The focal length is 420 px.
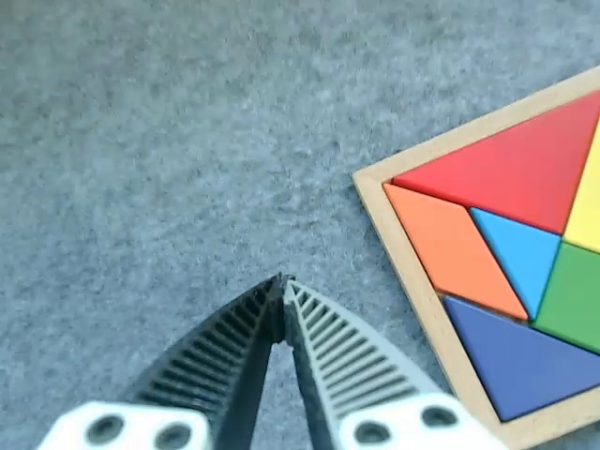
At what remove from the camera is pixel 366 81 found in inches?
8.29

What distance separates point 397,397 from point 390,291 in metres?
0.10

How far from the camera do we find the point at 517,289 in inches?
6.53

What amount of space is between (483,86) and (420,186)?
0.06 meters

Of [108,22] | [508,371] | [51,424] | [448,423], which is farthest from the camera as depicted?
[108,22]

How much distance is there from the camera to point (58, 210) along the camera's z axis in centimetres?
21.4

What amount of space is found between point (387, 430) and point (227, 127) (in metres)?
0.17

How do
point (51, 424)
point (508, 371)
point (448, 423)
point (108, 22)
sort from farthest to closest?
point (108, 22), point (51, 424), point (508, 371), point (448, 423)

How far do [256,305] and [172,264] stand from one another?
9.8 cm

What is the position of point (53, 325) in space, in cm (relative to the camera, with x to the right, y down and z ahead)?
(-11.4, 4.6, 19.8)

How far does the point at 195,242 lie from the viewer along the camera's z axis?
0.20m

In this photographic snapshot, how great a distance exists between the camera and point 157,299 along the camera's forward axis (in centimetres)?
19.4

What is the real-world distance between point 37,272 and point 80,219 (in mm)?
32

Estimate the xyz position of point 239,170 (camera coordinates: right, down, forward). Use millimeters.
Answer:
(-29, -28, 207)

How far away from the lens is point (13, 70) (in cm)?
24.3

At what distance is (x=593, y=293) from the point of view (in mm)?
161

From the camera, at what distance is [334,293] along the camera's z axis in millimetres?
184

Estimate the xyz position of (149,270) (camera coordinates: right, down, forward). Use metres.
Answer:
(-0.070, 0.020, 0.199)

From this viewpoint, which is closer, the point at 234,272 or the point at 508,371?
the point at 508,371

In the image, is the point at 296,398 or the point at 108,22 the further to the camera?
the point at 108,22

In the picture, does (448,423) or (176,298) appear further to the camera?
(176,298)

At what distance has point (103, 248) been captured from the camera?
205mm

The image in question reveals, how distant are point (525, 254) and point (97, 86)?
0.746 feet
